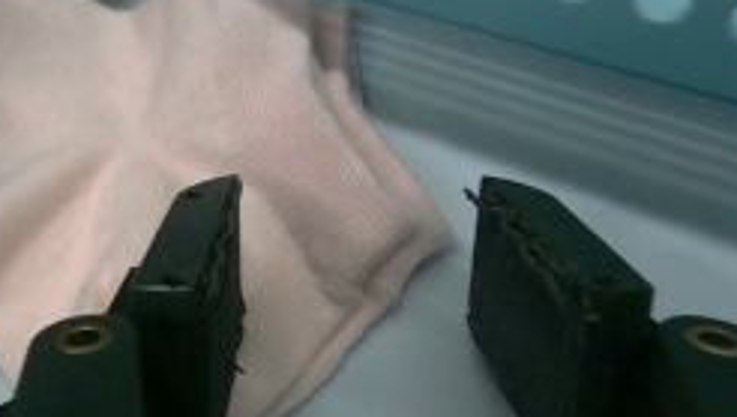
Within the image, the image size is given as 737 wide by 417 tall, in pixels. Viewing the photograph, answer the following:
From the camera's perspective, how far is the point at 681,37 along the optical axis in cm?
11.6

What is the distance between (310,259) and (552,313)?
0.039 metres

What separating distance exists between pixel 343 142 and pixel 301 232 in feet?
0.051

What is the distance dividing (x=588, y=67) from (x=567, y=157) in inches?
0.86

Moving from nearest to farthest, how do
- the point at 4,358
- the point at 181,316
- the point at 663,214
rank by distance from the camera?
the point at 181,316 < the point at 4,358 < the point at 663,214

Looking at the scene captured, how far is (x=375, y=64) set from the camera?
141mm

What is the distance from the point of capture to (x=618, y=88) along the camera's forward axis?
131 millimetres

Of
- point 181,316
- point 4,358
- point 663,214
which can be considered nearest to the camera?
point 181,316

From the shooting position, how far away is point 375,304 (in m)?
0.104

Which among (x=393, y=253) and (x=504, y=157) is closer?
(x=393, y=253)

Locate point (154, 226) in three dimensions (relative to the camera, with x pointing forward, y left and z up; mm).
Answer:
(101, 34, -3)

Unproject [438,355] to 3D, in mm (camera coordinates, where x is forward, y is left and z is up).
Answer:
(109, -11, -24)

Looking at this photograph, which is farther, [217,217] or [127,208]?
[127,208]

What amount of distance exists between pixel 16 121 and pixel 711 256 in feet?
0.411

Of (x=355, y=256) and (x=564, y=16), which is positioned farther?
(x=564, y=16)

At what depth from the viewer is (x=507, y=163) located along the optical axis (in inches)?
4.95

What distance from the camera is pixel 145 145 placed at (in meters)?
0.111

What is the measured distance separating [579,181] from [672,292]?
0.080 feet

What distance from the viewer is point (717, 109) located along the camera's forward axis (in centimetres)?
12.7

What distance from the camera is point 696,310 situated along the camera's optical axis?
0.358 ft

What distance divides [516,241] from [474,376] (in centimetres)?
3.5

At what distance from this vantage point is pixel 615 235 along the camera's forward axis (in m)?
0.117

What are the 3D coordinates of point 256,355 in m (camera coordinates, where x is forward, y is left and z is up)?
(0.101, 0.018, -0.023)
